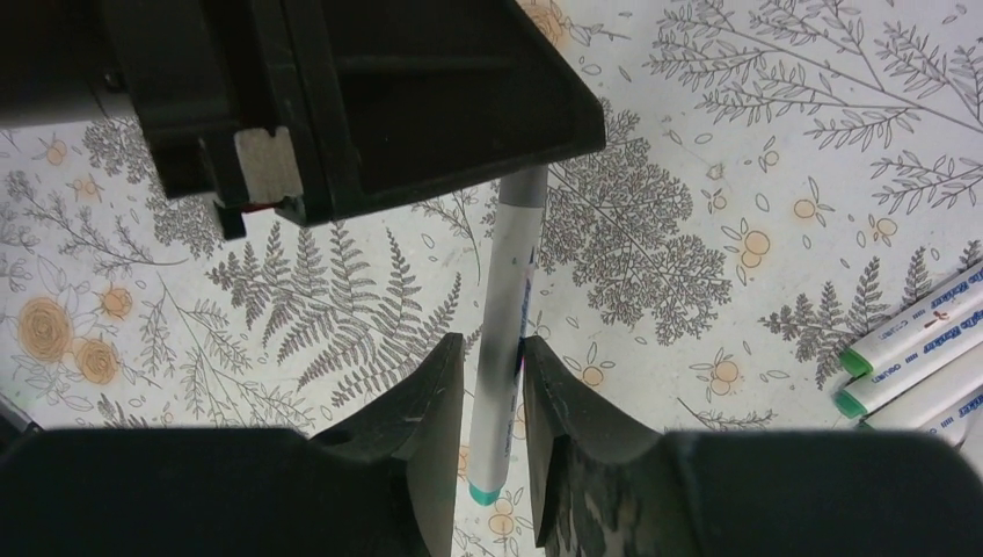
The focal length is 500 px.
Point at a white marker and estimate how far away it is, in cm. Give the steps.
Position in the image: (523, 186)
Opposite edges: (482, 331), (521, 336)
Span in pixels = sqrt((521 - 482)^2 + (336 - 331)^2) = 39 px
Physical span ≈ 1.1 cm
Distance = focal length * physical span / span in pixels = 500 * 1.1 / 39 = 14.1 cm
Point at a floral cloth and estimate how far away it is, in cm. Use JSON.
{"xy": [769, 215], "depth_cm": 22.2}
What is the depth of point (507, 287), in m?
0.137
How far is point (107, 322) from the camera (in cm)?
29.1
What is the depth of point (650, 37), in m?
0.225
